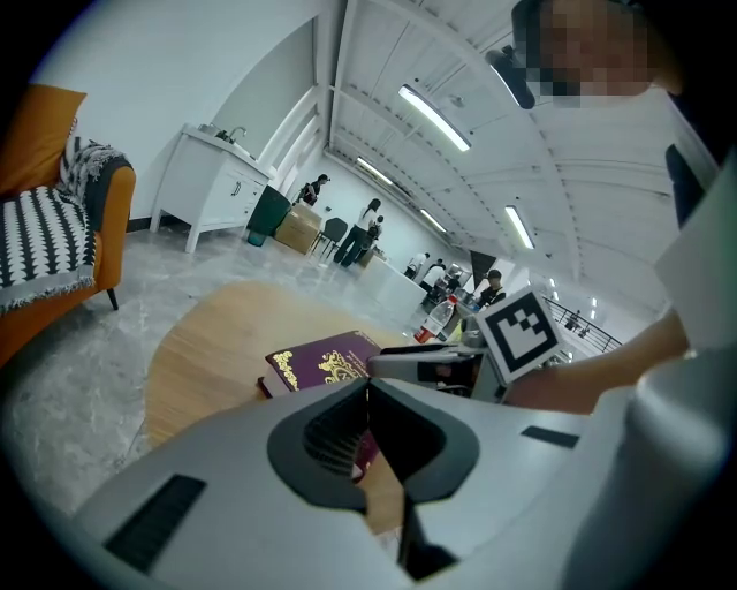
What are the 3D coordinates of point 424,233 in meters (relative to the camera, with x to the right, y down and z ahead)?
(1.810, -1.879, 4.996)

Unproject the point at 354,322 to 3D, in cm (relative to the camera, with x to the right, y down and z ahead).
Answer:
(-3.1, 8.0, 51.2)

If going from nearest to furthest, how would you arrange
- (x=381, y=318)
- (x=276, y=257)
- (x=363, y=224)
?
1. (x=276, y=257)
2. (x=381, y=318)
3. (x=363, y=224)

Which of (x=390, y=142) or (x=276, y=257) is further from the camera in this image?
(x=390, y=142)

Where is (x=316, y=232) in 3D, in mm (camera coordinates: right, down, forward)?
(-775, -1006, 2650)

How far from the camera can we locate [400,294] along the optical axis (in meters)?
2.882

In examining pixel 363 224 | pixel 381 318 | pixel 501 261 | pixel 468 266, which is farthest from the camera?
pixel 468 266

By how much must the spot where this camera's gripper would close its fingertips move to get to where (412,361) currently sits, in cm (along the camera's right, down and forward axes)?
(3.8, 1.0, 4.8)

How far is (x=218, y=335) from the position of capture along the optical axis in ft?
0.639

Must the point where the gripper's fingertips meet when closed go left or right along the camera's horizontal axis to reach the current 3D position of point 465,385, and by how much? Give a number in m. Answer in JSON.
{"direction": "right", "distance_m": 0.085}

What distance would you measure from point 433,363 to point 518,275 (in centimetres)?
532.5

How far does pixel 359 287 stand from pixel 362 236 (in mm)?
1269

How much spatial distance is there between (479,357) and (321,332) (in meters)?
0.302

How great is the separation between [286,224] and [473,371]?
288.5 cm

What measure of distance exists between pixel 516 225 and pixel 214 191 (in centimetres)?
419.4

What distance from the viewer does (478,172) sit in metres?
2.417

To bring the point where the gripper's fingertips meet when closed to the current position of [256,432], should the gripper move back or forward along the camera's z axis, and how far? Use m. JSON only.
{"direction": "back", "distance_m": 0.058}

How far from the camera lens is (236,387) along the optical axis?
158 millimetres

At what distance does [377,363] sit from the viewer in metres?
0.176

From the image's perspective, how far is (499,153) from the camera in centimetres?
173.0

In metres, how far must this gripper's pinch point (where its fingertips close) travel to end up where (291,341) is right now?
0.221

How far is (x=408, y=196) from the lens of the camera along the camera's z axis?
4684 millimetres

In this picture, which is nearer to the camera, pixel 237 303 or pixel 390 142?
pixel 237 303

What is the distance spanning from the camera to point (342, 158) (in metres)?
4.415

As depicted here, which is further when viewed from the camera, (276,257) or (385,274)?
(385,274)

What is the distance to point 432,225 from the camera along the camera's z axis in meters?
4.934

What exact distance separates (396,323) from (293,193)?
14.798ft
